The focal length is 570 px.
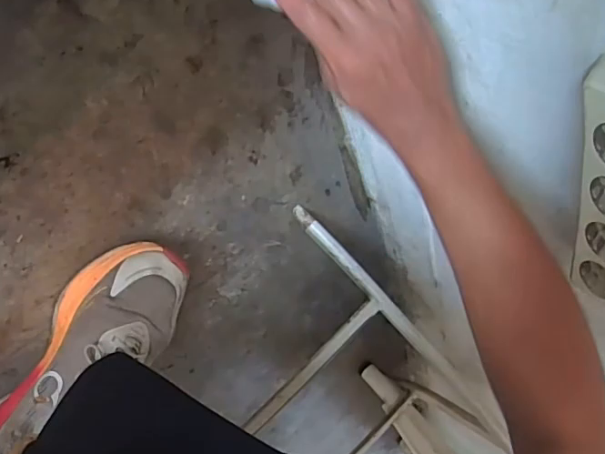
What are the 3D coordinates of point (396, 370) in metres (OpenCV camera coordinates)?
(0.178, 0.247, 0.997)

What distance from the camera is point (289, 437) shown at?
0.87 meters

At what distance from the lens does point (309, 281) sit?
0.72 meters

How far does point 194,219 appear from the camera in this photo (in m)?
0.55

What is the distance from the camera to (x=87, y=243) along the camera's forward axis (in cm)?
47.1

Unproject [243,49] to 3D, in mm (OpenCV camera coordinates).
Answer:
(-45, -166, 510)

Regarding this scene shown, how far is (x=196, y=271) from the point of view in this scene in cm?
58.0

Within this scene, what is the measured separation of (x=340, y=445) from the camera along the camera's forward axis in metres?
1.03

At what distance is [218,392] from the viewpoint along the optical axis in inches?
27.45

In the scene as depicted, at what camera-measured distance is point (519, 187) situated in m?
0.47

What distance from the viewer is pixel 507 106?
0.42 metres

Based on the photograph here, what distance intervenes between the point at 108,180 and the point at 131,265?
78 mm

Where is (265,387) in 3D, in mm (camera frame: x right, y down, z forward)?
(-48, 220, 758)

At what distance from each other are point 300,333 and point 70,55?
18.92 inches
